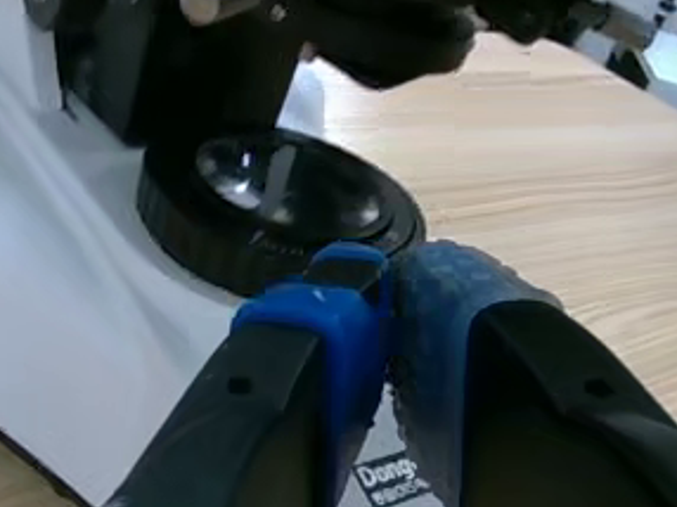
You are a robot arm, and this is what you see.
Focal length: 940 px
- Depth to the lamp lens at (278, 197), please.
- 7.7 in
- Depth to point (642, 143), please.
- 24.2 in
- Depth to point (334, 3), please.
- 6.8 in
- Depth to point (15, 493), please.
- 8.6 in
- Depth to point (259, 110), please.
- 9.3 in
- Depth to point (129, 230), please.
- 7.7 in
